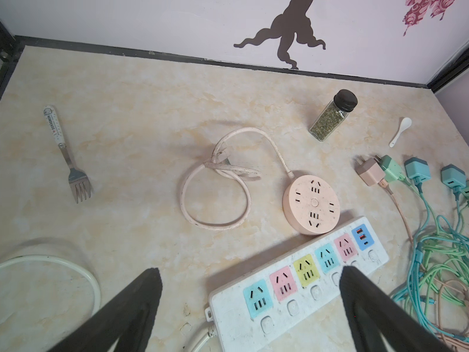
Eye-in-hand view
If a cursor moved straight across the picture from left to right, would it pass the spice jar at (342, 104) before the fork at (78, 181)?
No.
If you removed whichever of the white power strip at (258, 306) or the spice jar at (342, 104) is further left in the image, which would remain?
The spice jar.
With scissors working up from the picture's bottom, which of the spice jar at (342, 104) or the white power strip at (258, 306) do they reach first?
The white power strip.
Suppose a check flags an error unless the fork at (78, 181) sits right of the gripper from the camera's view. Would the check pass?
No.
If paint floods the photo upward from the bottom, does the spice jar at (342, 104) stay clear of it longer than the fork at (78, 181)?
Yes.
